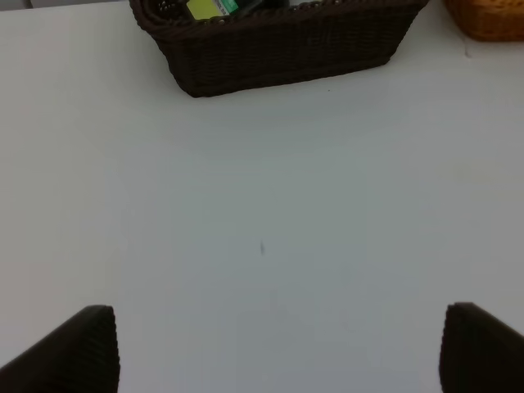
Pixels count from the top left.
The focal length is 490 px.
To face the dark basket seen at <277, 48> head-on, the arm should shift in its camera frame up.
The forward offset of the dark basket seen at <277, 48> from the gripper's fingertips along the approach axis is 16.0in.
